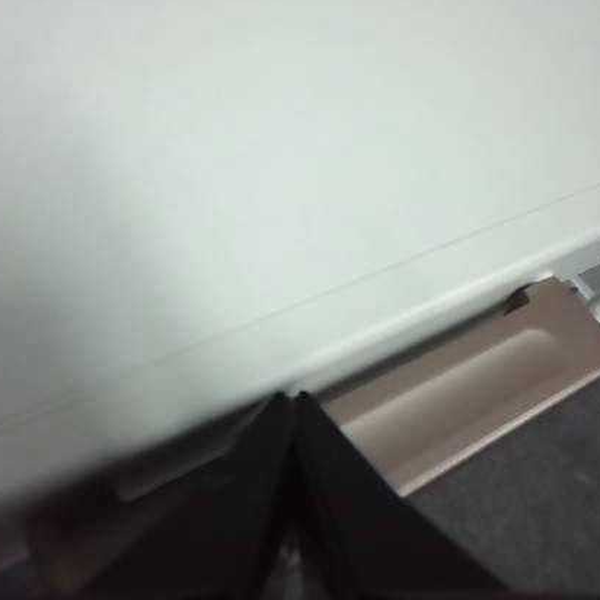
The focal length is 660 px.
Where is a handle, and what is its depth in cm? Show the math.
Pixel: (472, 389)
Opposite edges: (450, 341), (506, 431)
Span in pixels = √((506 - 450)² + (431 - 341)²) = 106 px
Actual span ≈ 2.2 cm
Distance from the camera = focal length × actual span / span in pixels = 660 × 2.2 / 106 = 13.7 cm
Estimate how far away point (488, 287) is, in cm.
14.7
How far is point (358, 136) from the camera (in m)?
0.163
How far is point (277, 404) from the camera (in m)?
0.113
